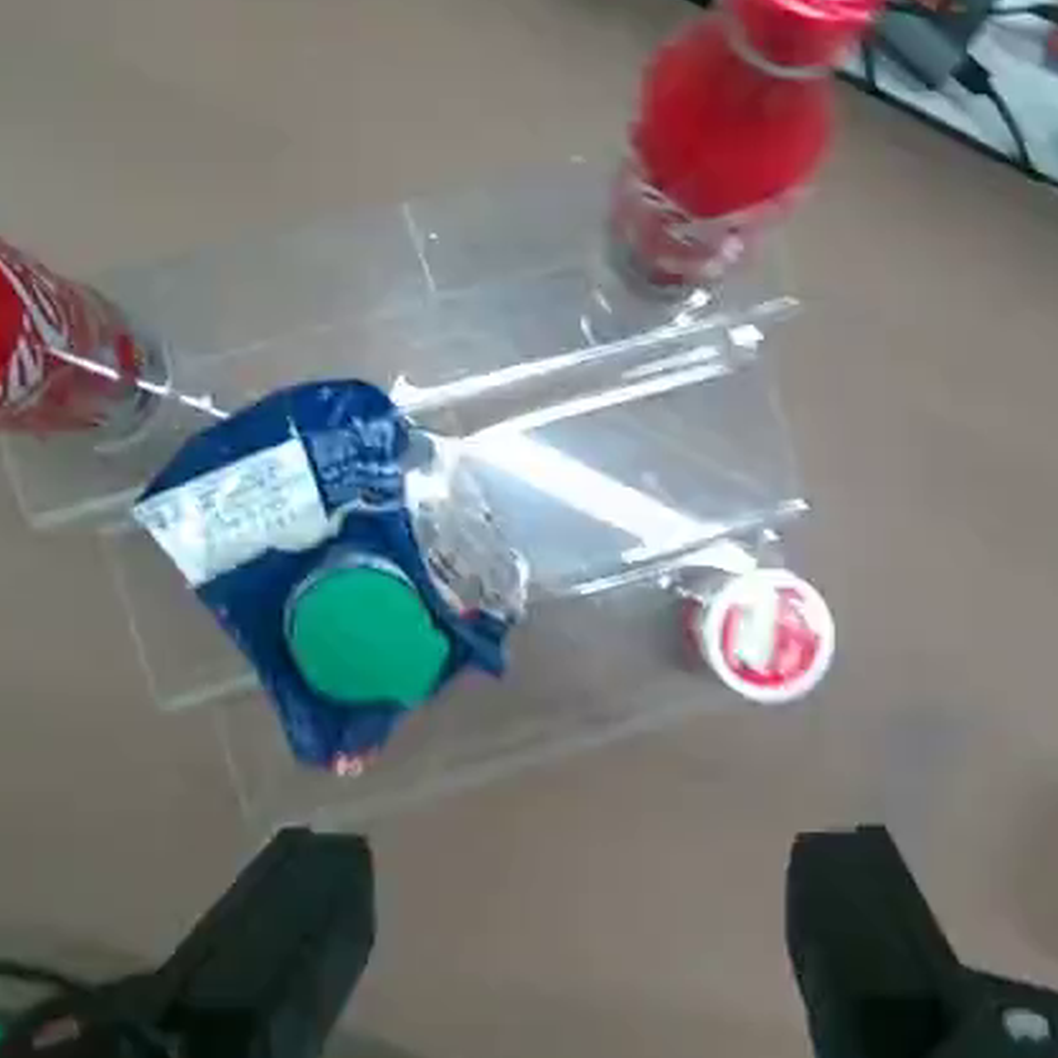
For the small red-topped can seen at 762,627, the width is 58 mm.
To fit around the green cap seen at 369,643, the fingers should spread 36 mm.
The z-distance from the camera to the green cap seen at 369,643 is 224 mm.
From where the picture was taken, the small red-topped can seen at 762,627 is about 415 mm away.
